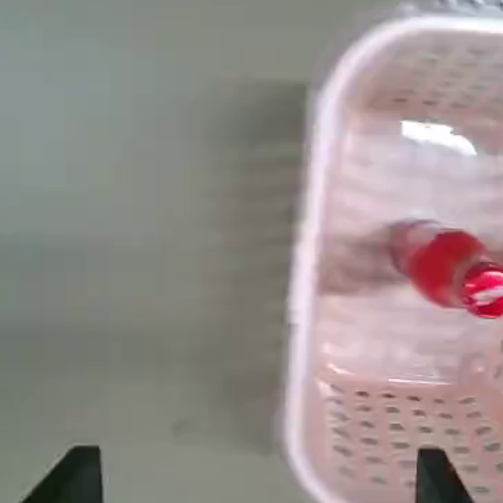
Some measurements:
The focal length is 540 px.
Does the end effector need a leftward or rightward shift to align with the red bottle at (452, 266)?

Right

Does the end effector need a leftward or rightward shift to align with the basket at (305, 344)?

Right

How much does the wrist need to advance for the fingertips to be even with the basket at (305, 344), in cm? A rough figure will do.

15 centimetres

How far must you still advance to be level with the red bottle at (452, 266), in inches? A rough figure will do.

6 inches

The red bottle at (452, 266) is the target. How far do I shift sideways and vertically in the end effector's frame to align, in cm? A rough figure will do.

Right 10 centimetres and up 4 centimetres

